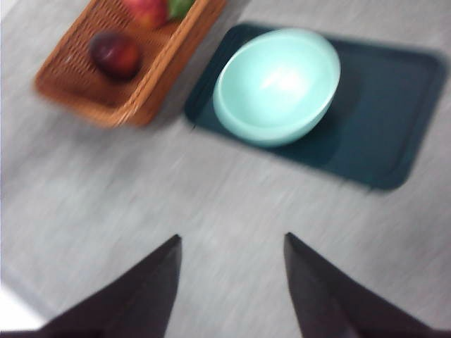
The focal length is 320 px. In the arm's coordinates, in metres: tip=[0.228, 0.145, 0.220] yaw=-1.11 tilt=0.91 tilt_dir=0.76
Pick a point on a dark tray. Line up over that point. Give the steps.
Dark tray: pixel (365, 141)
Going straight down, the gripper lands at: (306, 297)
Gap right in the picture ≈ 0.073 m
Gap up in the picture ≈ 0.143 m
Picture right, in the arm's axes = (cos(yaw), sin(yaw)) = (cos(-1.11), sin(-1.11)) = (0.445, -0.896)
Picture up, in the arm's axes = (-sin(yaw), cos(yaw)) = (0.896, 0.445)
Move = gap right × picture right + gap up × picture up = 0.073 × (0.445, -0.896) + 0.143 × (0.896, 0.445) = (0.161, -0.002) m
New position = tip + move = (0.228, 0.145) + (0.161, -0.002) = (0.389, 0.143) m
Distance to move = √(0.161² + (-0.002)²) = 0.161 m
Already lined up (within 0.02 m)? 0.161 ≥ 0.02, so no
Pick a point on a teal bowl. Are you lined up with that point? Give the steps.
Teal bowl: pixel (276, 87)
Going straight down, the gripper lands at: (306, 297)
Gap right in the picture ≈ -0.008 m
Gap up in the picture ≈ 0.225 m
Picture right, in the arm's axes = (cos(yaw), sin(yaw)) = (cos(-1.11), sin(-1.11)) = (0.445, -0.896)
Picture up, in the arm's axes = (-sin(yaw), cos(yaw)) = (0.896, 0.445)
Move = gap right × picture right + gap up × picture up = -0.008 × (0.445, -0.896) + 0.225 × (0.896, 0.445) = (0.198, 0.107) m
New position = tip + move = (0.228, 0.145) + (0.198, 0.107) = (0.426, 0.252) m
Distance to move = √(0.198² + 0.107²) = 0.225 m
Lined up (within 0.02 m)? 0.225 ≥ 0.02, so no
